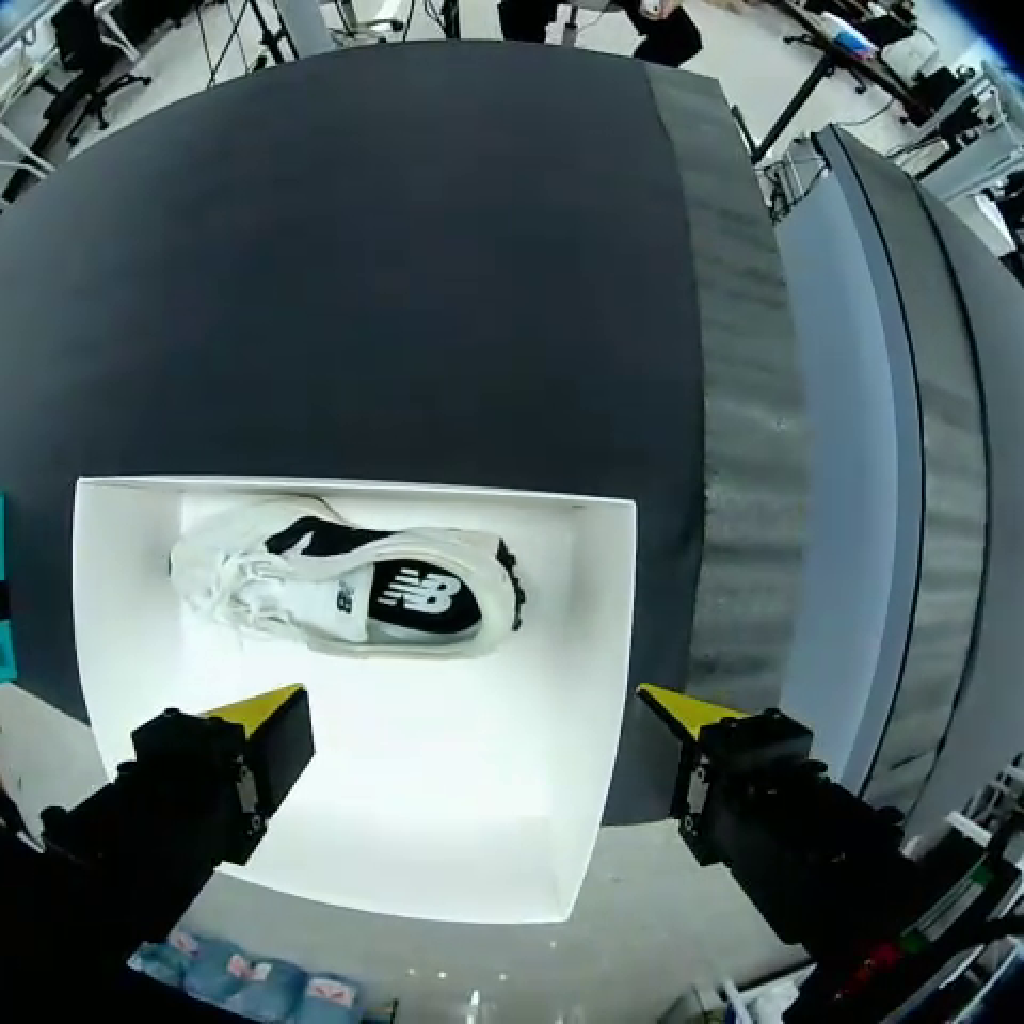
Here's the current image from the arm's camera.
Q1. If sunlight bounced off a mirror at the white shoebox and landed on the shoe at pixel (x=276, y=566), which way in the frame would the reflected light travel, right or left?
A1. Left

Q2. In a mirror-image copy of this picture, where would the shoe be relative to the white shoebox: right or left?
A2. Right

